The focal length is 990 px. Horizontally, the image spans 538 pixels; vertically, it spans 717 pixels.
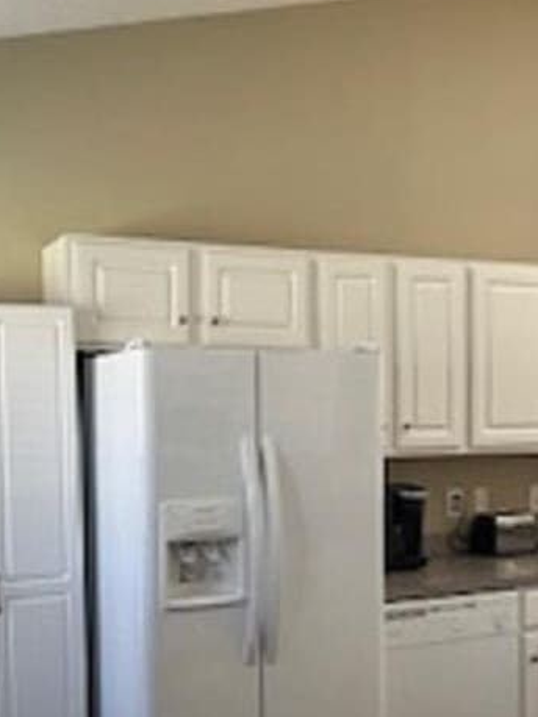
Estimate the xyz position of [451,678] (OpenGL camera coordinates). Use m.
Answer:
(0.66, -1.16, -3.52)

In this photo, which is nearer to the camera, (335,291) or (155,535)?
(155,535)

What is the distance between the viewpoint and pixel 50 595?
124 inches

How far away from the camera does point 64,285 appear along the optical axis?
335cm

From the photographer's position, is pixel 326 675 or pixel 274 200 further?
pixel 274 200

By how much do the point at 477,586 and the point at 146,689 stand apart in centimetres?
137

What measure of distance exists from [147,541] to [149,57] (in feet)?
6.27

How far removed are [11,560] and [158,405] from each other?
744 mm

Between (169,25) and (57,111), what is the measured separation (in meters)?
0.56

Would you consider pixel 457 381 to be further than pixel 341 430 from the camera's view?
Yes

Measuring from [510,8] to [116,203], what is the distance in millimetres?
2102

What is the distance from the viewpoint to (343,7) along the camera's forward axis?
4242mm

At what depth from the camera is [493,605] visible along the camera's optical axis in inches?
142

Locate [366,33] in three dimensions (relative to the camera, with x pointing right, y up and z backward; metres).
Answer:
(0.40, 1.34, -4.31)

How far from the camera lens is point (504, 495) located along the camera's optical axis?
15.0 feet

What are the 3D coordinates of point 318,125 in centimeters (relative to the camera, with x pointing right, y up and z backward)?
(20, 94, -419)

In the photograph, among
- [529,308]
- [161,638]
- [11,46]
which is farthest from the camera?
[529,308]

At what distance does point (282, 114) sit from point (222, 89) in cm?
28

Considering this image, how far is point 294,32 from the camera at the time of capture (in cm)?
412

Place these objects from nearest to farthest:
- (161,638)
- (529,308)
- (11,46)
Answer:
(161,638) → (11,46) → (529,308)

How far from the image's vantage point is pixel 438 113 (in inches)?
176

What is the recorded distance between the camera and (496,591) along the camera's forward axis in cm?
363

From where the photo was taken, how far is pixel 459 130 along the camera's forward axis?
4519 millimetres
